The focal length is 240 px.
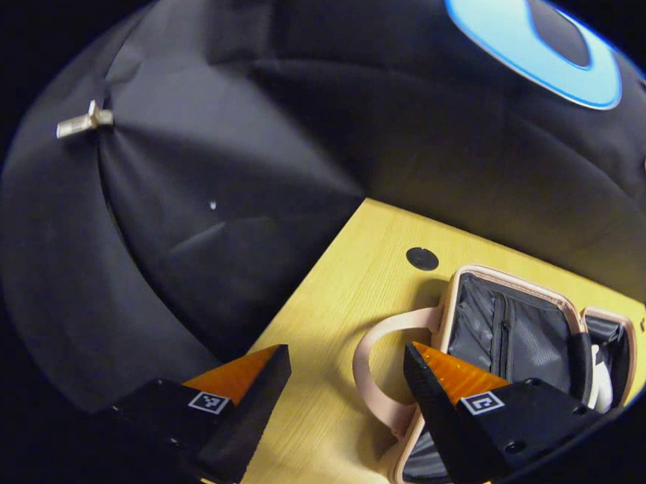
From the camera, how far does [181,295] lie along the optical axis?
0.393 metres

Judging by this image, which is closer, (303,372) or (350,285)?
(303,372)

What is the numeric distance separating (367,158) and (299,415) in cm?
39.2

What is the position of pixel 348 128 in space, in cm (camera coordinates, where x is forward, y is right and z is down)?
(31.4, 3.3, -18.7)

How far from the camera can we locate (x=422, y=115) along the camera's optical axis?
0.823 ft

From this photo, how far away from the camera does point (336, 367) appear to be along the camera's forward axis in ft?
0.703

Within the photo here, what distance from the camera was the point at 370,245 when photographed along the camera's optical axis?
36.3 centimetres

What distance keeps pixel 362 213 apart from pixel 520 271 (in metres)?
0.330

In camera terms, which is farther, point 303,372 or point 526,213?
point 526,213

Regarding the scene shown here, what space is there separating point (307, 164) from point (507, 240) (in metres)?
0.398

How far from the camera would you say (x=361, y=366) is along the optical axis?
184 millimetres

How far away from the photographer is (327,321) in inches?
10.19

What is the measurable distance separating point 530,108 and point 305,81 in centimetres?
30.4

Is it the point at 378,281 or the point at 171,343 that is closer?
the point at 378,281

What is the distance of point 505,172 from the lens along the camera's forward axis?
255 millimetres

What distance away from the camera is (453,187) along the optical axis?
0.330 meters

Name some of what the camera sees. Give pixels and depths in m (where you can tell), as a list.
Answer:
- metal clip (85,121)
- suitcase (505,279): 0.235 m

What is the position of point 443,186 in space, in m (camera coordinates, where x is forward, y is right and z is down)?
(0.338, 0.187, -0.101)
